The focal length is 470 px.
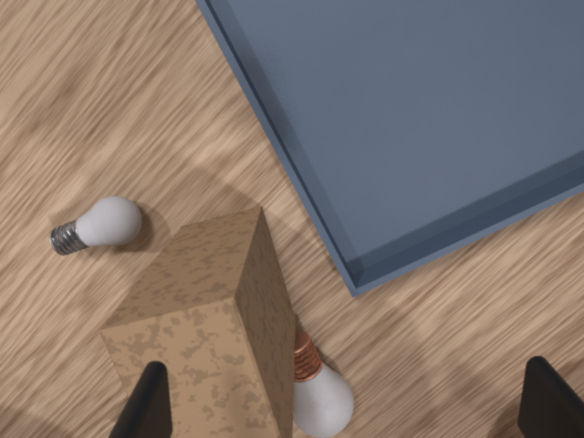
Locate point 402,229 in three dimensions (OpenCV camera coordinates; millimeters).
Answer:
(53, 5, 224)

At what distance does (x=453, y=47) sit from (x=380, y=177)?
0.208 ft

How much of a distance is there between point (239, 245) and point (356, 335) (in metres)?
0.101

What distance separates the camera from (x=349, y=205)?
22.1 centimetres

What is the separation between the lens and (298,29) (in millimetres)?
199

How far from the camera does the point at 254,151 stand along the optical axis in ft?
0.715

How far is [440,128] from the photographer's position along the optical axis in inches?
8.26

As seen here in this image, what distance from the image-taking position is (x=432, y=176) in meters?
0.216

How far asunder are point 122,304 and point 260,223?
0.074 metres

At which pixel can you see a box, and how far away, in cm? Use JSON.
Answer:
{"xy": [213, 329], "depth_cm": 13.4}

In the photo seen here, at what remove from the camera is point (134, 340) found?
0.136 m

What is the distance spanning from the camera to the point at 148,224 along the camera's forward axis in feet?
0.751

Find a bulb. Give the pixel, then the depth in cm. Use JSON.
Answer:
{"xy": [318, 392], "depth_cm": 22.3}

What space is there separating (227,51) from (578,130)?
6.22 inches

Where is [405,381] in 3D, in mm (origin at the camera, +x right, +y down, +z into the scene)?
(61, 87, 252)

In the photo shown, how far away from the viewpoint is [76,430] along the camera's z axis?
0.867ft
